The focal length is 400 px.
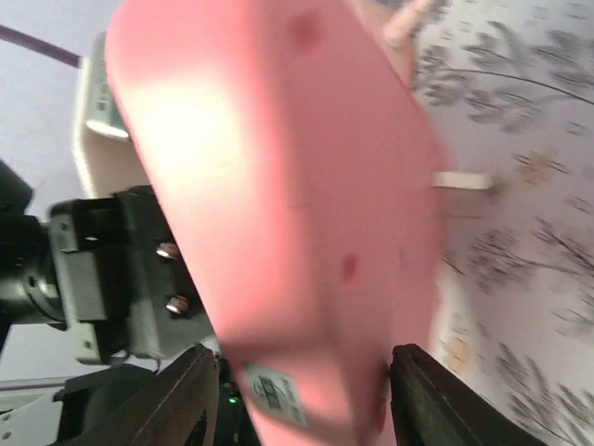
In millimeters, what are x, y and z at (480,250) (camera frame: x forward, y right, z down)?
(150, 69, 10)

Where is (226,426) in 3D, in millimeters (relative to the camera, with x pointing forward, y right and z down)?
(352, -62, 181)

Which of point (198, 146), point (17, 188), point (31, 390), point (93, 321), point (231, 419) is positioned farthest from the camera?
point (31, 390)

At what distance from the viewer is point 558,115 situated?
0.126m

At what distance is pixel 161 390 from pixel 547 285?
4.61 inches

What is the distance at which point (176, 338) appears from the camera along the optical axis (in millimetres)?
154

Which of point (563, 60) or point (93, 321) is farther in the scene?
point (93, 321)

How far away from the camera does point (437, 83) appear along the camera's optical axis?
7.01 inches

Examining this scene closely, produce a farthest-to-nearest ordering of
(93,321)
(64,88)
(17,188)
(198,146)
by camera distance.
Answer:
(64,88) → (17,188) → (93,321) → (198,146)

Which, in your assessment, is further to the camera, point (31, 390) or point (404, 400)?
point (31, 390)

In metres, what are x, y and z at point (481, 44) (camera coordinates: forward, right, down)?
(0.157, 0.073, -0.071)

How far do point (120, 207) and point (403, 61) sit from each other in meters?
0.145

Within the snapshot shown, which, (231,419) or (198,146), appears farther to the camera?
(231,419)

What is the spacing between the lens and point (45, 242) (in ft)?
0.647

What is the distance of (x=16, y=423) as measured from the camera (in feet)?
1.004

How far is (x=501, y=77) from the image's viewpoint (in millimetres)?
146

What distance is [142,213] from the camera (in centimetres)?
15.1

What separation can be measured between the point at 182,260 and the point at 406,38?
143mm

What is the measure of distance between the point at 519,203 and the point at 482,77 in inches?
2.11

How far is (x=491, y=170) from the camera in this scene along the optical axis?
0.485 feet

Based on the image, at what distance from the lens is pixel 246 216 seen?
0.070 m

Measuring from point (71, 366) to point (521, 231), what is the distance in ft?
2.297

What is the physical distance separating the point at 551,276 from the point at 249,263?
10.3cm
